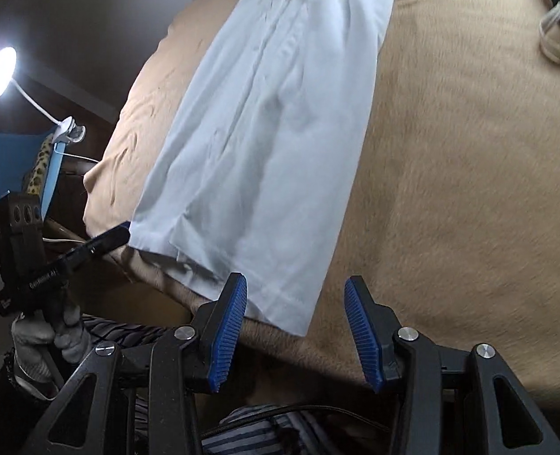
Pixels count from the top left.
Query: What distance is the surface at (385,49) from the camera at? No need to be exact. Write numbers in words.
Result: One hundred fifty-six millimetres
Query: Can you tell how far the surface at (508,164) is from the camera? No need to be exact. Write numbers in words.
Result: One hundred three millimetres
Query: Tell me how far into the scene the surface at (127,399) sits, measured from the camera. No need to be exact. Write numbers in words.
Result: Sixty-five millimetres
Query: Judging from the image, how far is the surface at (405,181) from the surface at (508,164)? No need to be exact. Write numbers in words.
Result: Sixty-one millimetres
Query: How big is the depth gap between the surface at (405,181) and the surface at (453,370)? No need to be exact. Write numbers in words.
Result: Seventy-three millimetres
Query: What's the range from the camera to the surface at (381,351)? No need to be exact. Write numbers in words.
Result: Seventy-two millimetres
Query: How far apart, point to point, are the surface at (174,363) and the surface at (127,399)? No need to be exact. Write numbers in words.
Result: Twenty-six millimetres
